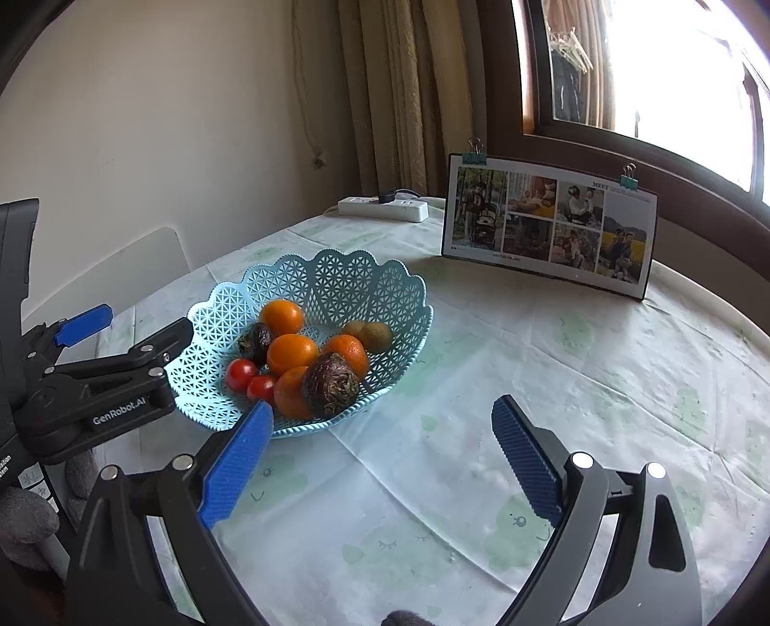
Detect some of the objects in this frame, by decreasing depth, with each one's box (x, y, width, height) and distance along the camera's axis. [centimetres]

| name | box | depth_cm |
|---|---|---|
| white power strip | [337, 196, 91, 26] | 51.1 |
| teal binder clip | [462, 137, 25, 28] | 33.2 |
| light blue plastic basket | [166, 249, 267, 188] | 30.4 |
| photo desk calendar | [442, 154, 215, 146] | 29.5 |
| orange fruit | [259, 300, 45, 37] | 25.8 |
| brown kiwi | [357, 322, 36, 32] | 22.3 |
| orange fruit | [267, 334, 52, 42] | 21.6 |
| red tomato | [225, 358, 33, 35] | 20.8 |
| orange fruit | [322, 334, 47, 46] | 20.7 |
| red tomato | [246, 375, 30, 30] | 20.2 |
| orange fruit | [274, 365, 38, 55] | 18.5 |

